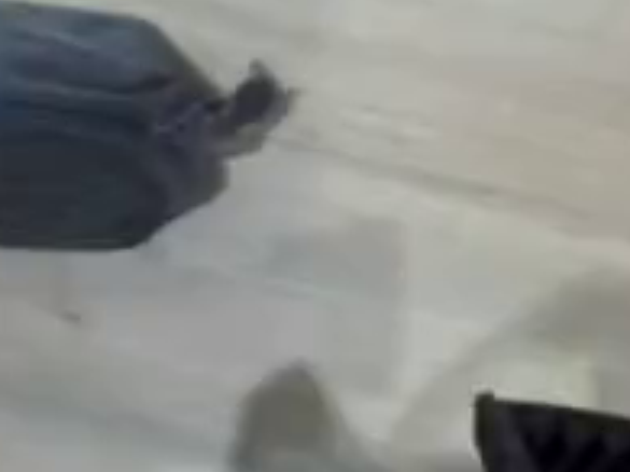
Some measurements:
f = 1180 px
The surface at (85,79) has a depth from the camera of 13.8 inches.
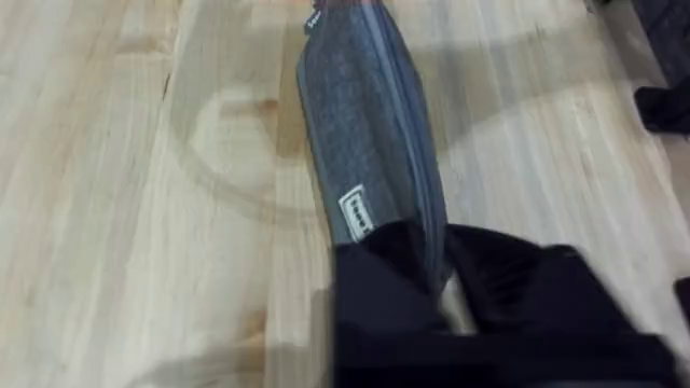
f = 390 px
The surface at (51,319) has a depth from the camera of 9.6 inches.
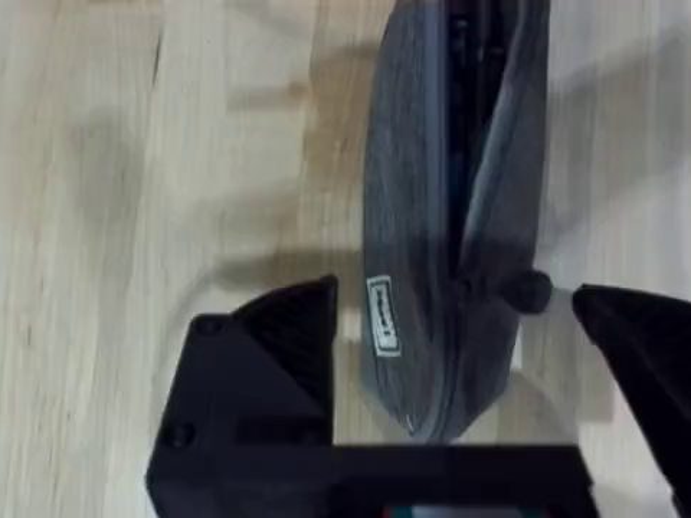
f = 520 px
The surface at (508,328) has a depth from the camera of 8.4 inches.
